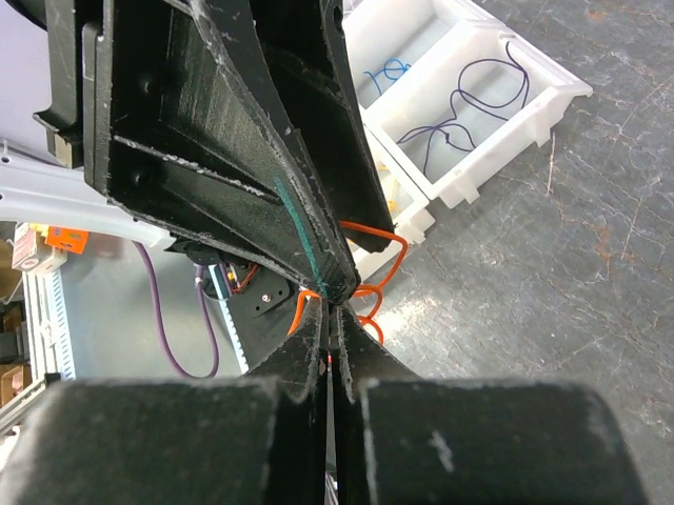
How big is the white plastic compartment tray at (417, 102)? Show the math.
Real size ≈ 18.1 cm
Opposite edges: (407, 171), (536, 50)
Size in the image = √((536 − 407)² + (171 − 50)²) = 177 px
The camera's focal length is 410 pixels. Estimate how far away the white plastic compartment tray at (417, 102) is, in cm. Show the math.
Distance = focal length × real size / size in the image = 410 × 18.1 / 177 = 41.9 cm
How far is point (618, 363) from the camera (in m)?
0.358
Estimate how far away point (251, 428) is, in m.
0.037
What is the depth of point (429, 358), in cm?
43.6
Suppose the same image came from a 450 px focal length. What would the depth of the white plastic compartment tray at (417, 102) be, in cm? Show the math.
Distance = focal length × real size / size in the image = 450 × 18.1 / 177 = 46.0 cm
